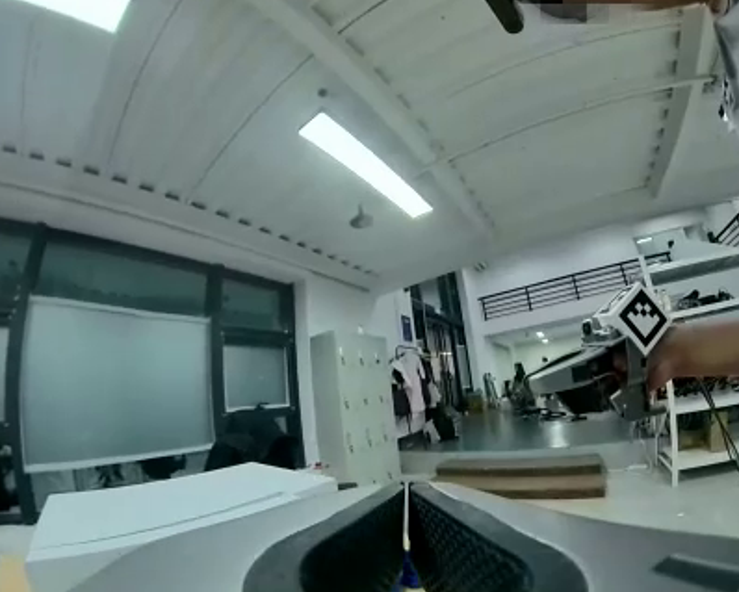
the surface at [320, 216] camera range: 294.9 centimeters
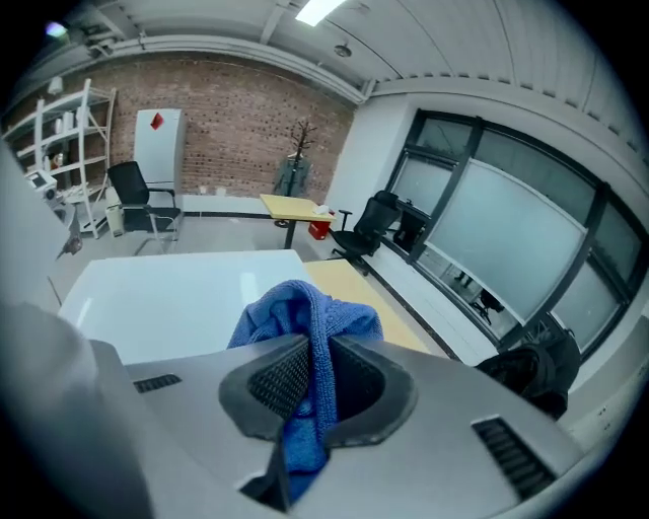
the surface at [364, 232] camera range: 216.0 centimeters
